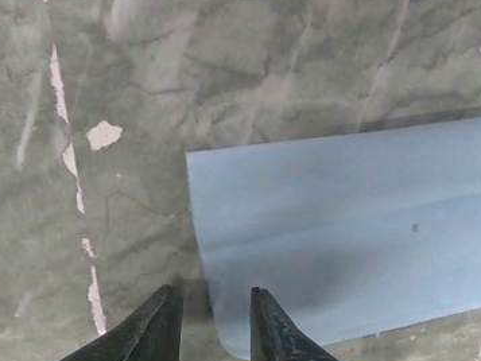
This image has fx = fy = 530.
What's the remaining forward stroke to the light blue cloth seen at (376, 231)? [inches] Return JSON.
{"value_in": 0.8}
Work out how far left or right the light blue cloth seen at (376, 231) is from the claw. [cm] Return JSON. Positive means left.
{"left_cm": -4.1}
